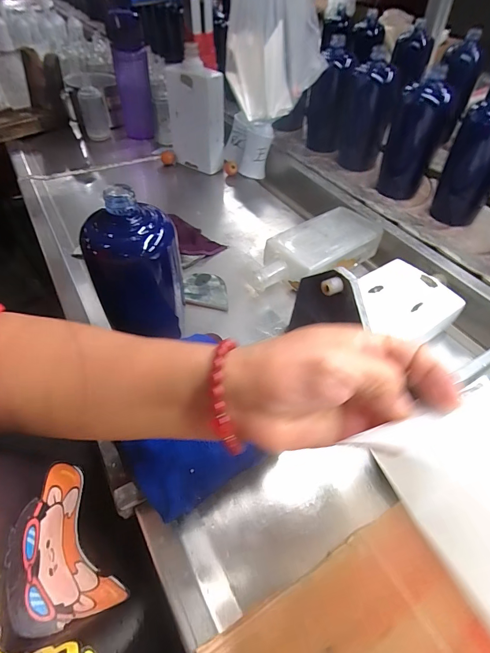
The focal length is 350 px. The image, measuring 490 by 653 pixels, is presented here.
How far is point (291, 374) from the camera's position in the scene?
0.184 metres

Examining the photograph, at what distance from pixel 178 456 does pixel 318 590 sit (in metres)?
0.144

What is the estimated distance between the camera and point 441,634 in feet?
0.821

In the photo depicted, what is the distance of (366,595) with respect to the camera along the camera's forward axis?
262 mm

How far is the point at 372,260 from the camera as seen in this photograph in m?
0.561

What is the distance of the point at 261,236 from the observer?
0.598 meters

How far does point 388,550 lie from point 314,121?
813 millimetres

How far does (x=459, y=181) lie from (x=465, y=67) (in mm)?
358

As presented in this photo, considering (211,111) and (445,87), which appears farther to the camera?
(211,111)

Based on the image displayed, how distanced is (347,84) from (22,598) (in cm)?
84.5

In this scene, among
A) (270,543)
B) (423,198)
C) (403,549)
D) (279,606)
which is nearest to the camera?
(279,606)

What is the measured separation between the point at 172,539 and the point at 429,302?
378 millimetres

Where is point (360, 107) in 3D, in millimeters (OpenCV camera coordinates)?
(217, -410, 661)

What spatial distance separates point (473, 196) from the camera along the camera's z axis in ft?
1.827

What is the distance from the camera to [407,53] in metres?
0.842

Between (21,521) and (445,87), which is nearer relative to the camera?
(21,521)

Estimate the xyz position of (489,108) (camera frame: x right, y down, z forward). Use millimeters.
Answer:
(341, -304, 490)

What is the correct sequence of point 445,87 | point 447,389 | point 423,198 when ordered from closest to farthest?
point 447,389
point 445,87
point 423,198

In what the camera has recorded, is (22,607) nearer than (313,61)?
Yes

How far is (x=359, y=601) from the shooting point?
0.260m

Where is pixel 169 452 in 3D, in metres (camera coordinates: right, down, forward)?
(-0.060, 0.101, 0.282)

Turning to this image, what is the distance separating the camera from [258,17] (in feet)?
1.593

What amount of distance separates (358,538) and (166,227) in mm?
312
